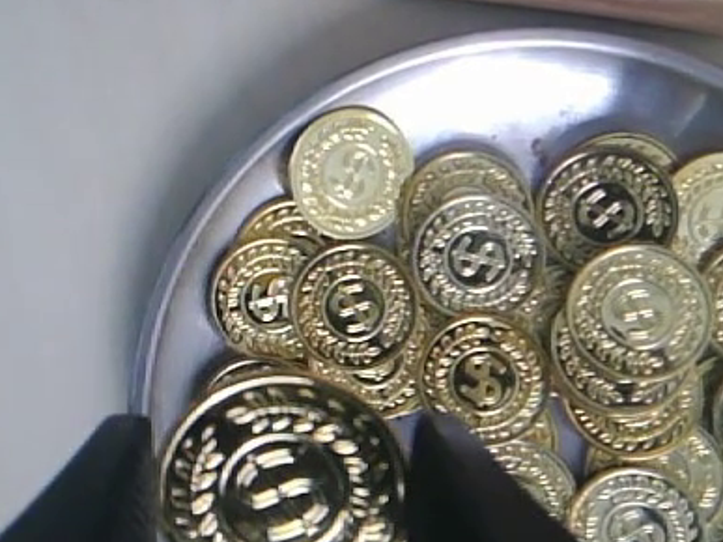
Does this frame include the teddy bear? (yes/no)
no

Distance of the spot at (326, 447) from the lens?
about 126 mm

